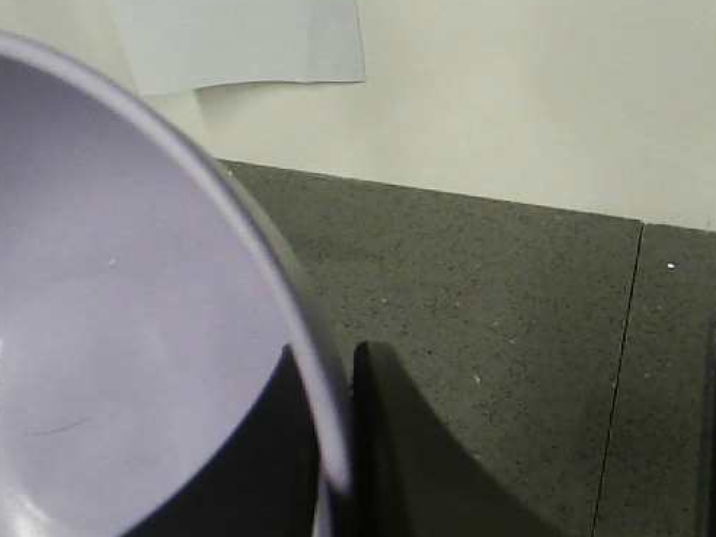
<question>Give me the depth of the bowl near (x=51, y=325). Measure in centimeters. If it isn't there, say 'none'.</question>
<answer>15.4 centimetres</answer>
